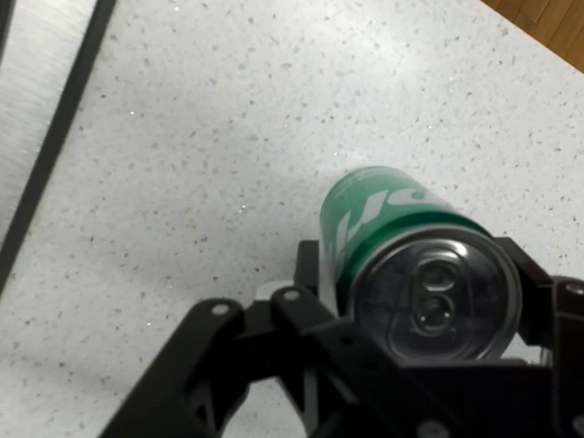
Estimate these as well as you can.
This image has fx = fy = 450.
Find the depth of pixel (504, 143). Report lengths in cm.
It's about 25.9 cm away.

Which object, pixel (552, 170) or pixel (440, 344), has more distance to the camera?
Pixel (552, 170), I'd say.

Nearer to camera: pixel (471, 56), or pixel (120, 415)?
Pixel (120, 415).

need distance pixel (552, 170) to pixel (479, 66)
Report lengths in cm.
Roughly 8.5 cm in a straight line.

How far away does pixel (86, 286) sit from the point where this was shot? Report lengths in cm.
I'd estimate 23.6 cm.

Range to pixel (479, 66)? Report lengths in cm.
I'd estimate 24.3 cm.

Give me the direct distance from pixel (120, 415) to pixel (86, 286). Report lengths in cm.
16.8 cm or so.

